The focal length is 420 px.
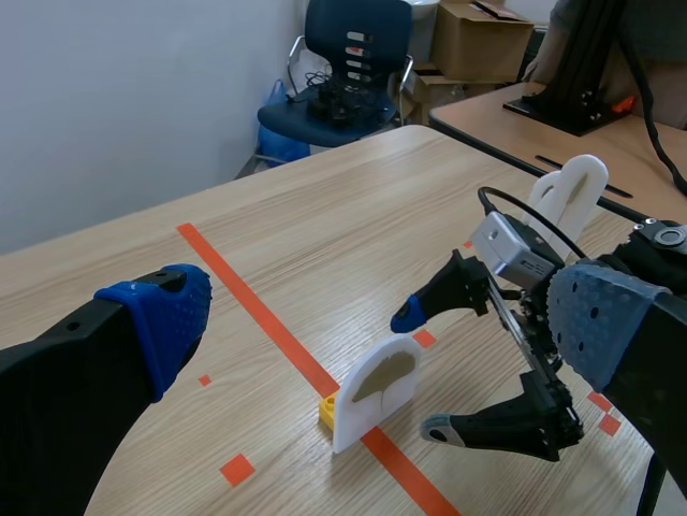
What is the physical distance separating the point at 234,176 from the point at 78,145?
0.701 m

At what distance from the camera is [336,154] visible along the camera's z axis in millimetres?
695

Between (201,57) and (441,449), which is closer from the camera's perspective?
(441,449)

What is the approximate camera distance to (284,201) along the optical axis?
0.584 m

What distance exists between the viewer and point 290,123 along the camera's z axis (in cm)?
157.1

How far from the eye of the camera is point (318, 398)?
0.366 m

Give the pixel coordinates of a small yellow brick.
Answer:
(330, 409)

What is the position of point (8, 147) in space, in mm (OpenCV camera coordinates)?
(-797, -279, 981)

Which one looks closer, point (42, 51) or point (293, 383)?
point (293, 383)

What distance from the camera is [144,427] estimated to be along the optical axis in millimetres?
336

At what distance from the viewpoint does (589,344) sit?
9.4 cm

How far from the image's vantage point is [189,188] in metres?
1.567

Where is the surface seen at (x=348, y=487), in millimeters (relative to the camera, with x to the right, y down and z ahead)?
(1, 165, 313)

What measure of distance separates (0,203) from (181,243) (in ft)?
2.689

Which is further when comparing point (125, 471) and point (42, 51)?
point (42, 51)

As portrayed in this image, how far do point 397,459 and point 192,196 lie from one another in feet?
1.422

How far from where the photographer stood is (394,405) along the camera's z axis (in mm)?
350
